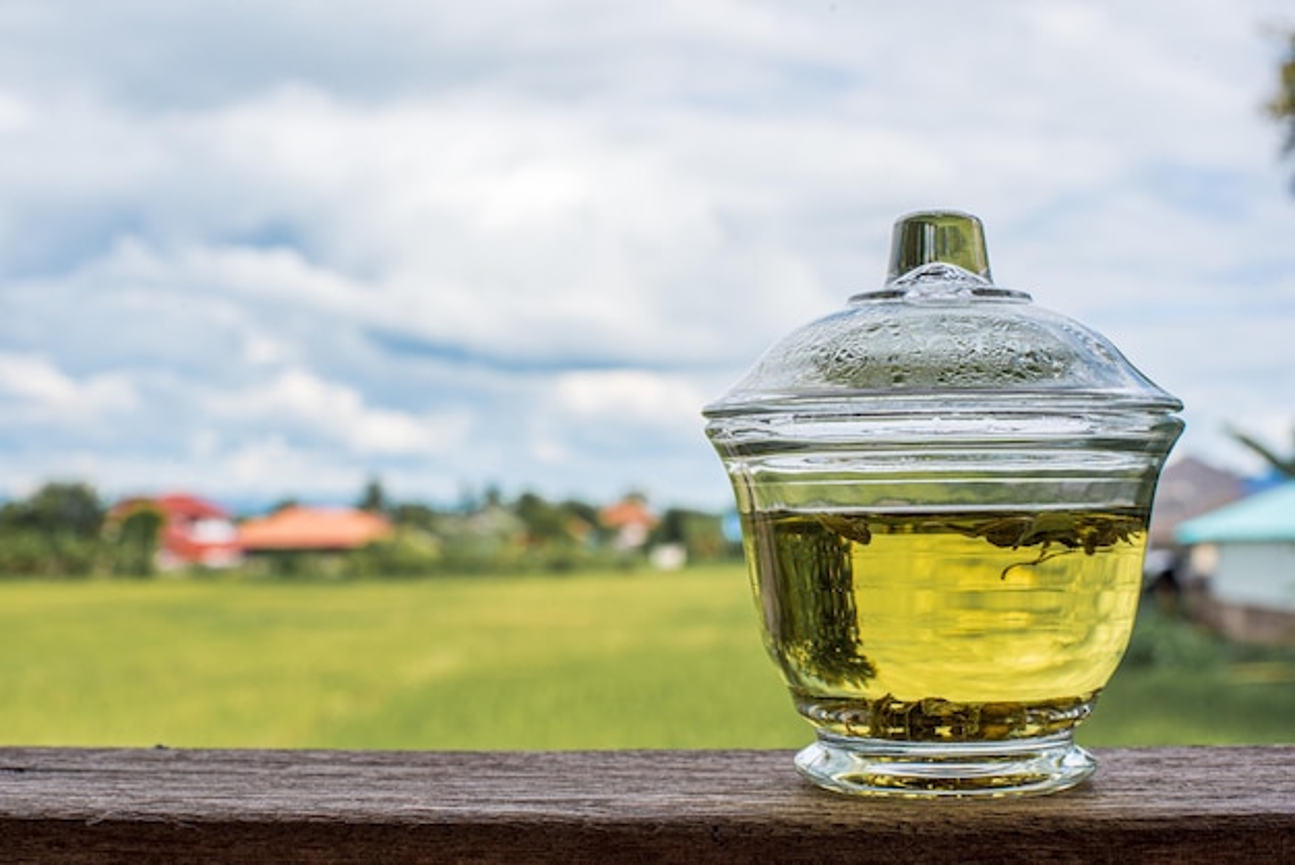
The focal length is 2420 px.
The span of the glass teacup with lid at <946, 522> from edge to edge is eight centimetres.
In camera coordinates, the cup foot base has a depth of forty-eight centimetres.
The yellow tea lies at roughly forty-six centimetres from the camera.
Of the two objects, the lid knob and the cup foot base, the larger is the cup foot base.
